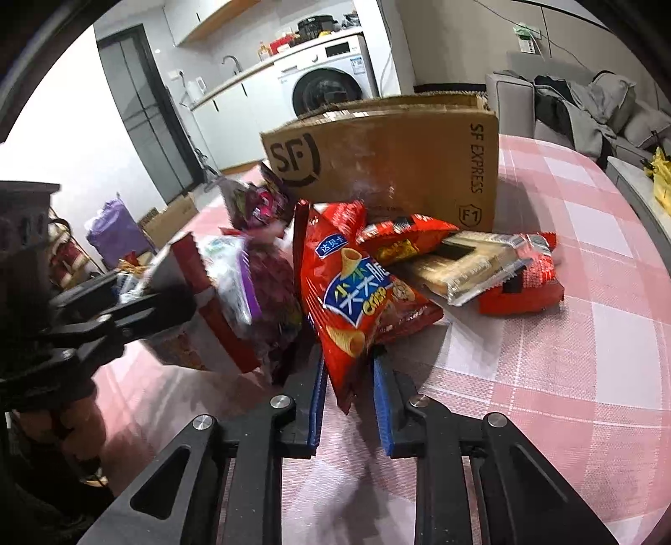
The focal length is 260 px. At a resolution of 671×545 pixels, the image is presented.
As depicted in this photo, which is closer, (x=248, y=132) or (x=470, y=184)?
(x=470, y=184)

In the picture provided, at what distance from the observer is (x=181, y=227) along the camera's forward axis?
1.23 metres

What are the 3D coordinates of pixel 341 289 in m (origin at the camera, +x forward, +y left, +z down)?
(0.110, 0.003, 0.000)

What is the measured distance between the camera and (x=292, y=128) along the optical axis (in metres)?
0.18

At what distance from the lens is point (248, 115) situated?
6.206 feet

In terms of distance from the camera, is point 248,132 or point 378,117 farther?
point 248,132

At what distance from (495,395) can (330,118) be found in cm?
22.6

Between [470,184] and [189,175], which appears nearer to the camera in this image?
[470,184]

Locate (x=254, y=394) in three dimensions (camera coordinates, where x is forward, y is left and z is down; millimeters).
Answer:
(157, 63, 71)

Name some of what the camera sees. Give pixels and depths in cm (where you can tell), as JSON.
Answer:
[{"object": "clear cracker packet", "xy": [474, 260]}, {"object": "purple bag", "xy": [256, 201], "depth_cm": 20.3}, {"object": "open brown cardboard box", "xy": [399, 168], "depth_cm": 18.4}, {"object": "red crisp bag", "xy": [357, 294], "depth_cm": 11.1}]

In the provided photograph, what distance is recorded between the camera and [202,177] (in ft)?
8.38

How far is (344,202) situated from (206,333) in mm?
167

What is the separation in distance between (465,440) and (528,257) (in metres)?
0.13

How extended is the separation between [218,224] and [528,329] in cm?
42.0

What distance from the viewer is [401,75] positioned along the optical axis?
1218mm

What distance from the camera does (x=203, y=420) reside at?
6.3 cm

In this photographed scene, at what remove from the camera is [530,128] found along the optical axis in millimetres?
826

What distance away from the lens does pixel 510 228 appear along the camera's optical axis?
0.20 metres
